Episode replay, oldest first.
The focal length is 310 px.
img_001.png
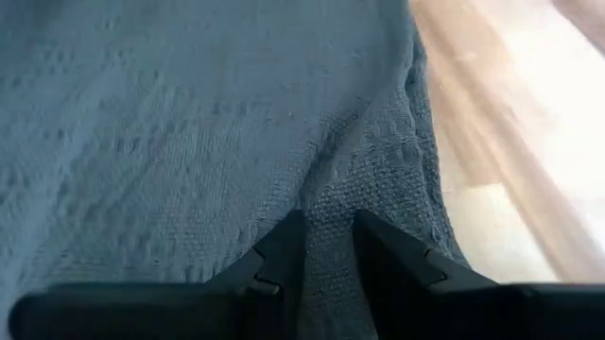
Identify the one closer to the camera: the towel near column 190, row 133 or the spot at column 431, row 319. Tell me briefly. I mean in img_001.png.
It looks like the spot at column 431, row 319 is nearer.
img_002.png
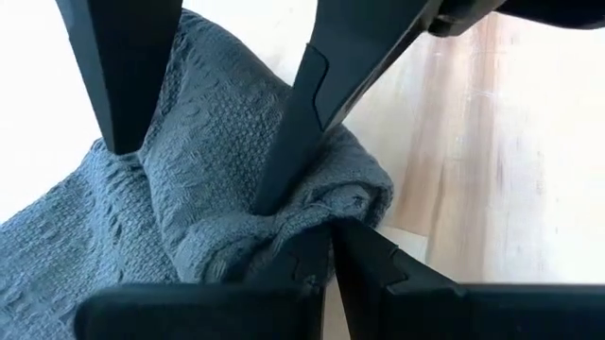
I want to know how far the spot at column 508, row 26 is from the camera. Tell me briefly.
About 0.169 m.
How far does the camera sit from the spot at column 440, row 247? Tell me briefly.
The spot at column 440, row 247 sits about 0.122 m away.
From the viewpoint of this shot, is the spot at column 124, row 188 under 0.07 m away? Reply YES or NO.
NO
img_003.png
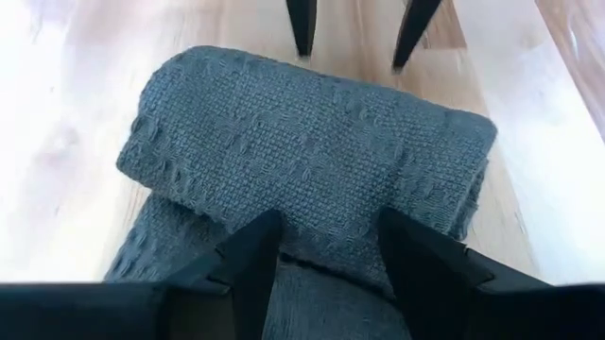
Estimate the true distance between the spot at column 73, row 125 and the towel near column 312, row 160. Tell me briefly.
About 0.113 m apart.
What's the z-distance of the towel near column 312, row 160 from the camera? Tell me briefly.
Around 0.110 m.
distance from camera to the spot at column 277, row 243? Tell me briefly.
I'd estimate 0.096 m.
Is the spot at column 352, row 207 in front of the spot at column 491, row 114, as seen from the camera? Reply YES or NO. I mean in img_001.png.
YES
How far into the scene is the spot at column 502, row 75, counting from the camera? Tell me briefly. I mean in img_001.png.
I'd say 0.156 m.
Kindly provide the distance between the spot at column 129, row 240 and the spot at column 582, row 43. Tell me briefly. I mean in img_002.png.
It's about 0.234 m.
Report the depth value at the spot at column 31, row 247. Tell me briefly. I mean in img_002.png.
That's 0.118 m.
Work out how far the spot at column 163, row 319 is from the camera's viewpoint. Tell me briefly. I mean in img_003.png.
It's roughly 0.034 m from the lens.
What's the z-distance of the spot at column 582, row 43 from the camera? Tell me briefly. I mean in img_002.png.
I'd say 0.157 m.
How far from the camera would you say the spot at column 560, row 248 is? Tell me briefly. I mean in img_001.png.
Approximately 0.112 m.
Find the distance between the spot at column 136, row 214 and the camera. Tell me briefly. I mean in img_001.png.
0.110 m, roughly.
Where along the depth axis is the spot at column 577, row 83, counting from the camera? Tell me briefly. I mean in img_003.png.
It's 0.147 m away.
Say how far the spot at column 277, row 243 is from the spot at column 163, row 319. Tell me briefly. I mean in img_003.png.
Roughly 0.063 m.
